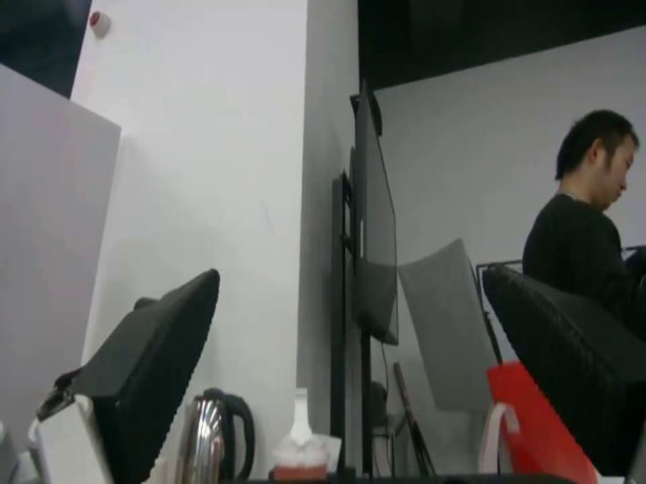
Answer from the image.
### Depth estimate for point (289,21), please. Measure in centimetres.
Its depth is about 130.1 centimetres.

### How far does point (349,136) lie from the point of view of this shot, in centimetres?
175.5 centimetres or so.

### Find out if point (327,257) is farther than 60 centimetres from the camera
yes

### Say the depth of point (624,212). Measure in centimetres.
Estimated at 280.2 centimetres.

